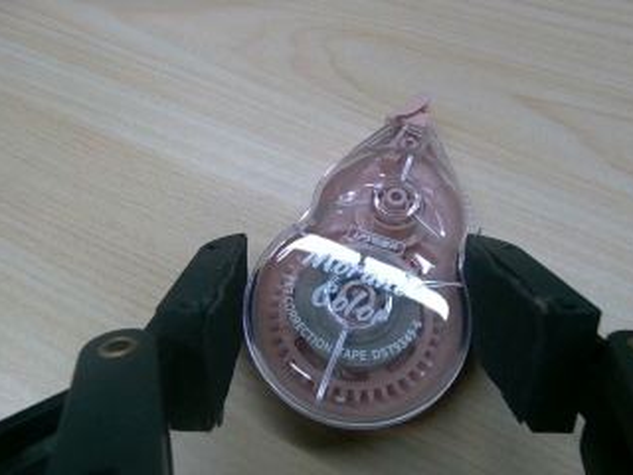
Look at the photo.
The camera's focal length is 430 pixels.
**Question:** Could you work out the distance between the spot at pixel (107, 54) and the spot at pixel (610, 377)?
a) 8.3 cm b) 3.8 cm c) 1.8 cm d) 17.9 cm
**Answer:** d) 17.9 cm

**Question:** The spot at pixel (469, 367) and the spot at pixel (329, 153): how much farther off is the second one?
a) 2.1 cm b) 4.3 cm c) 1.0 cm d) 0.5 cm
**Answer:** b) 4.3 cm

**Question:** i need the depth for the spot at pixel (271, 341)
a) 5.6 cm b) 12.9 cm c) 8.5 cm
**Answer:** c) 8.5 cm

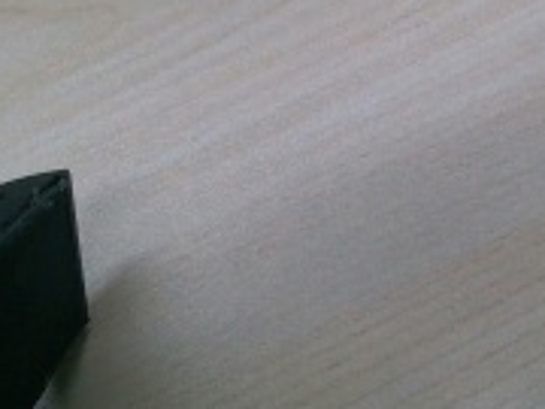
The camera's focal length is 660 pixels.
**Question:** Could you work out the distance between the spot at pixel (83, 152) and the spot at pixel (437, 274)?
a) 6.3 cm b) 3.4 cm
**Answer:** a) 6.3 cm

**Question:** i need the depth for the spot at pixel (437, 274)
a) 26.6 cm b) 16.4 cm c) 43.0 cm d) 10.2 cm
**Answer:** d) 10.2 cm

